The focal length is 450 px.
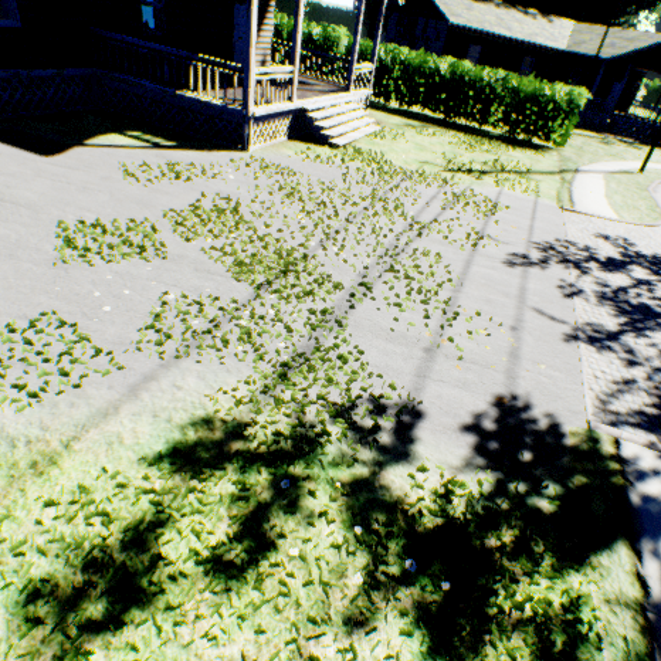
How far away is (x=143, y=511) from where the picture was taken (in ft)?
12.7

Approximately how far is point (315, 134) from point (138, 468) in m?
13.1

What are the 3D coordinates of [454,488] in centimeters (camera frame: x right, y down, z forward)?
(123, 155, 440)

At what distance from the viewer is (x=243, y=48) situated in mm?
19143

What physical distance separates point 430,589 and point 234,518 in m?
1.69

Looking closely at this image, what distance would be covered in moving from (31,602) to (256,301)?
4.19 meters

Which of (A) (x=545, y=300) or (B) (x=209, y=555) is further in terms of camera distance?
(A) (x=545, y=300)

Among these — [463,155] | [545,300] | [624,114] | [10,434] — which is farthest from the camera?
[624,114]

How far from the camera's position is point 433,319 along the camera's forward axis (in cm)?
697

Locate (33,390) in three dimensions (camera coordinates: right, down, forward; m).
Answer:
(-2.87, 0.58, 4.75)

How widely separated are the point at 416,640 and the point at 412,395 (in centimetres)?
265

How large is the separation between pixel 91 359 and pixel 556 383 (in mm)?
5835

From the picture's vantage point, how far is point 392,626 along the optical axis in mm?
3391

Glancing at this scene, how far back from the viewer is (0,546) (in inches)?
142

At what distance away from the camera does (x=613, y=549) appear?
3.96 metres

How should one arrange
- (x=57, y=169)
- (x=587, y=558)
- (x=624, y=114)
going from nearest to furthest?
(x=587, y=558)
(x=57, y=169)
(x=624, y=114)

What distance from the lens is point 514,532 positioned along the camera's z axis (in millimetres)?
4076

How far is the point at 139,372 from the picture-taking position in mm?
5256

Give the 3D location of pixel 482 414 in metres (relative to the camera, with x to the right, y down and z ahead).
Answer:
(1.86, 1.02, 5.36)

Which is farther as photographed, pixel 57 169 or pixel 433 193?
pixel 433 193

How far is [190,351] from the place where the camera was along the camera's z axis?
5.65 meters

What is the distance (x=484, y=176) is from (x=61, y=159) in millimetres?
12008
